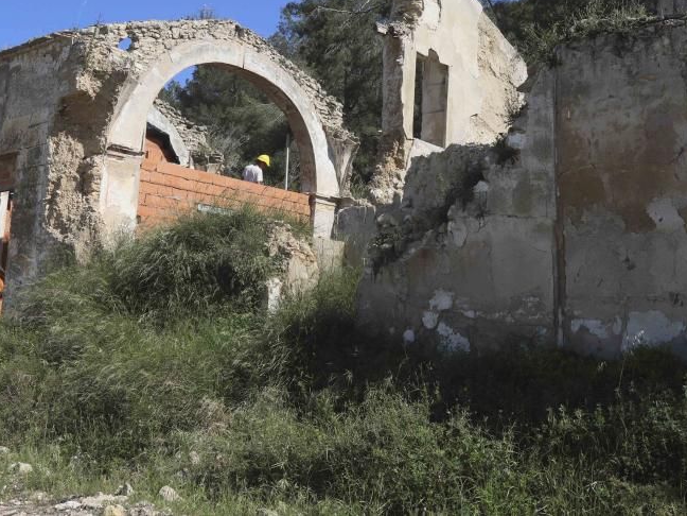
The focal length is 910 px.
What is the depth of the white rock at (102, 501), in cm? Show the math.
Edge pixels: (81, 505), (124, 498)
Physical size ≈ 29.3 cm
Size in pixels = √((124 - 81)² + (505 - 498)²) = 44 px
Distance from the camera = focal length × physical size / size in pixels = 910 × 29.3 / 44 = 606.0 cm
